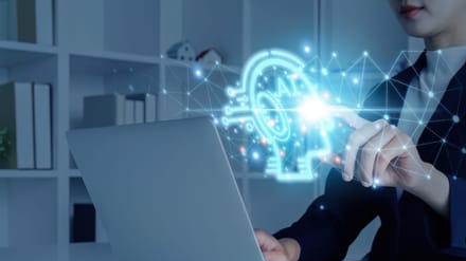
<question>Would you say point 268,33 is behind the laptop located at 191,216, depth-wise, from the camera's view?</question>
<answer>yes</answer>
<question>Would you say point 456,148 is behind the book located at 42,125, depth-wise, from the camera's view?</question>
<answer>no</answer>
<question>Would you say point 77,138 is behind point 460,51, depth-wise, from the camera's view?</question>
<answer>no</answer>
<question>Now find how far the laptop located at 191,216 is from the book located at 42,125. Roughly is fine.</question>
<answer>161 cm</answer>
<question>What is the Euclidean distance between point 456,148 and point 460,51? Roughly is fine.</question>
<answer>21 cm</answer>
